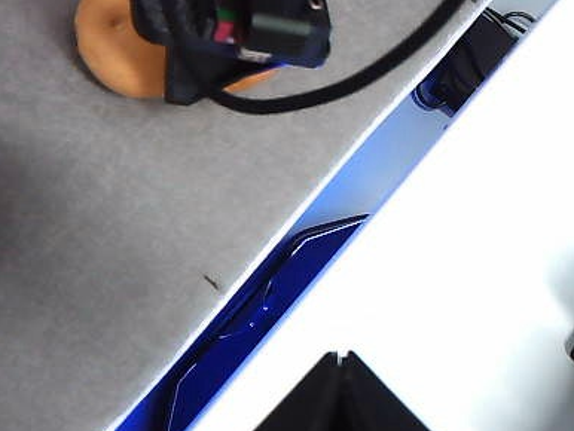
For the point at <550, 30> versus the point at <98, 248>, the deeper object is the point at <550, 30>.
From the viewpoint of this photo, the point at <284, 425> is 0.097 m away.
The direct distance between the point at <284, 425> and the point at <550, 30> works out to 0.355 m.
